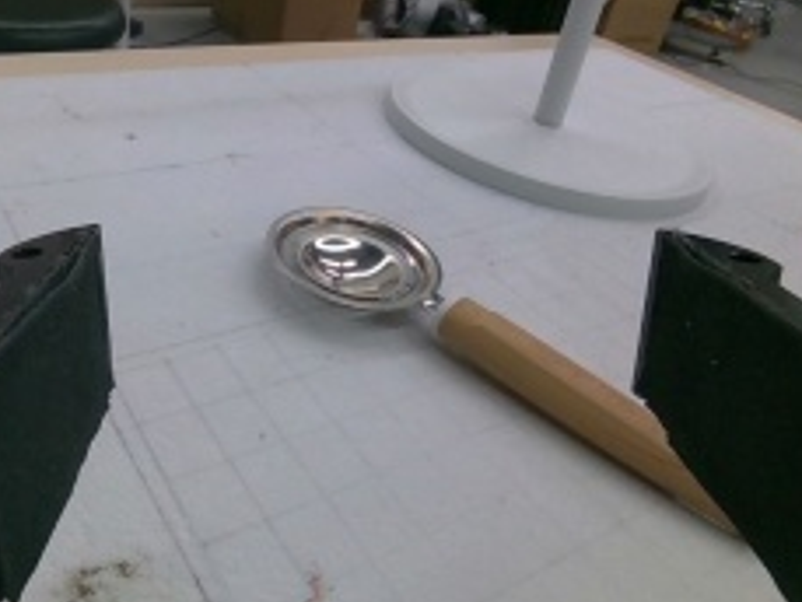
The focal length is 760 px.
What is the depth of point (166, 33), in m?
2.510
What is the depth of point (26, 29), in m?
1.130
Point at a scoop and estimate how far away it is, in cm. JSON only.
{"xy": [344, 253], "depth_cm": 32.5}
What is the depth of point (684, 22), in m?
3.531
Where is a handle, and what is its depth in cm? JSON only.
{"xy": [485, 337], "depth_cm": 27.4}
